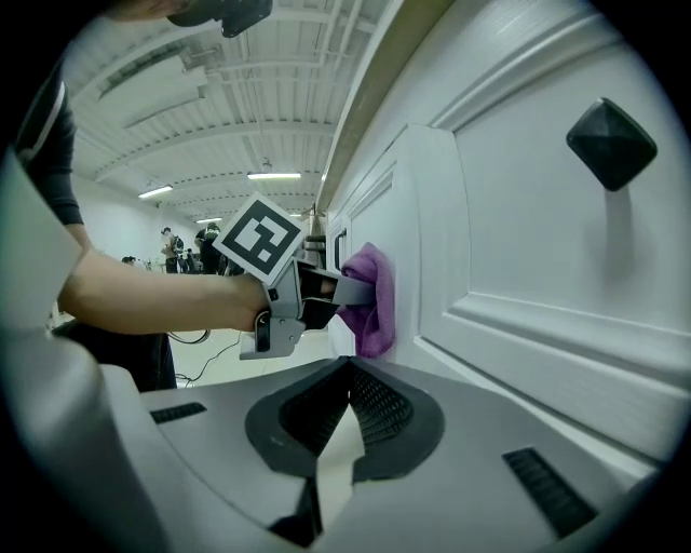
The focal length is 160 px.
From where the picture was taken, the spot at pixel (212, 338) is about 98.8 centimeters away.
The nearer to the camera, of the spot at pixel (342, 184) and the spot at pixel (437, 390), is the spot at pixel (437, 390).
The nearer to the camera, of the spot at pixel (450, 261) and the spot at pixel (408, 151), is the spot at pixel (450, 261).
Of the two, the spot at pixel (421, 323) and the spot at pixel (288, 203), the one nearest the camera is the spot at pixel (421, 323).
